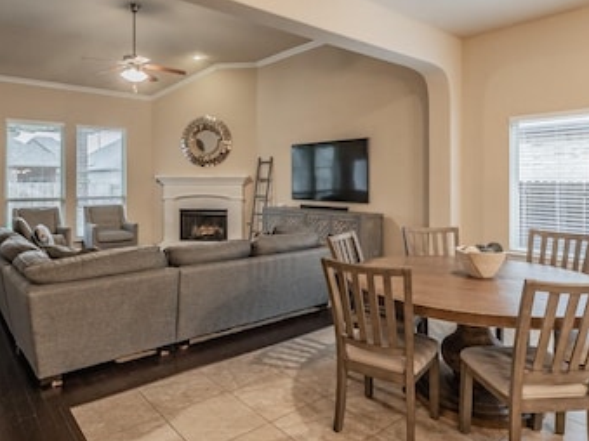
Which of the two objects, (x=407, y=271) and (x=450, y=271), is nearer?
(x=407, y=271)

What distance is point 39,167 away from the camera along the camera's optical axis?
7.19m

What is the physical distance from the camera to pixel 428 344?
7.94ft

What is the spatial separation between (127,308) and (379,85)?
3.92 metres

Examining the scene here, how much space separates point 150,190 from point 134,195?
0.31m

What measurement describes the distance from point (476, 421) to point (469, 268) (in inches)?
32.5

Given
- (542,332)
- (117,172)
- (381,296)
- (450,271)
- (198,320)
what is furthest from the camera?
(117,172)

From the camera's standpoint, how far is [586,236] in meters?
3.18

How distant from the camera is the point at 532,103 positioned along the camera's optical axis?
4178mm

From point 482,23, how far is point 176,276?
3.68 m

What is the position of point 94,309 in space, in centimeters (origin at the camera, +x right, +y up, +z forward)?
(-132, -57, 290)

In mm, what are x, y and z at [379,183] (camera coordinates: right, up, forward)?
(1045, 493, 5452)

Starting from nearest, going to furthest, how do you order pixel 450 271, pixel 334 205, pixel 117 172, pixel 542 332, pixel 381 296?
pixel 542 332 → pixel 381 296 → pixel 450 271 → pixel 334 205 → pixel 117 172

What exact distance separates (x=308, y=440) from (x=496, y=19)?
394 cm

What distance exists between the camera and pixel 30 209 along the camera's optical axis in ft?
21.7

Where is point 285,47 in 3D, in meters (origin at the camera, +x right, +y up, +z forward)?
(-0.14, 2.53, 6.09)

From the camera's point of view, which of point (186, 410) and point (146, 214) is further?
point (146, 214)

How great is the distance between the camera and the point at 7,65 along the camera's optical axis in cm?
599

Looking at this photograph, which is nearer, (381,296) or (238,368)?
(381,296)

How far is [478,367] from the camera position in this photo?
2220mm

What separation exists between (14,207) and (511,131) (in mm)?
7238

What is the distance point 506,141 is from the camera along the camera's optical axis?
14.4 feet

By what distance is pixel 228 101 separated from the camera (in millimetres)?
7213
